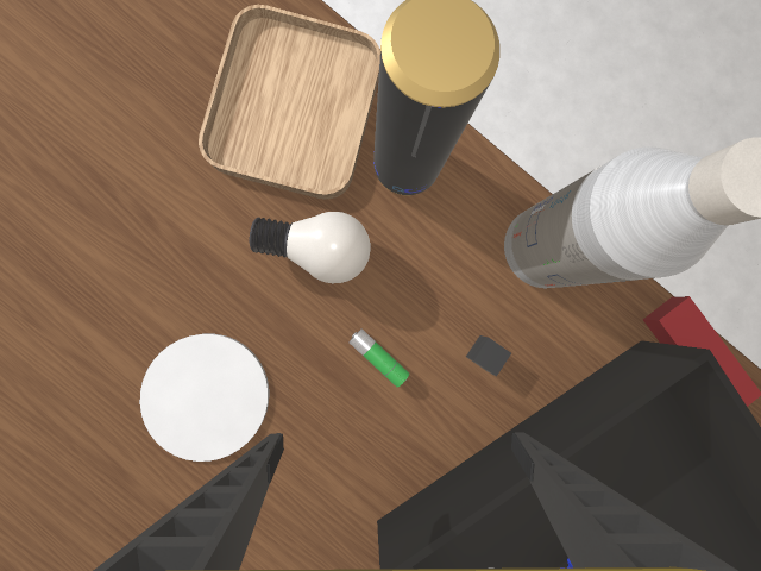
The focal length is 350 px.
The bulb is positioned to the gripper's left.
The bulb lies ahead of the gripper tips, along the gripper axis, by 7.8 centimetres.
To be in line with the block at (697, 332), the fingertips should slide 23.6 centimetres right.
From the hand camera's perspective, the bottle is offset from the gripper centerline by 10.5 centimetres up.
For the jaws to point directly at the bulb, the camera frame direction is up.
Depth-wise, along the approach, the block at (489, 355) lies in front of the fingers by 9.3 centimetres.
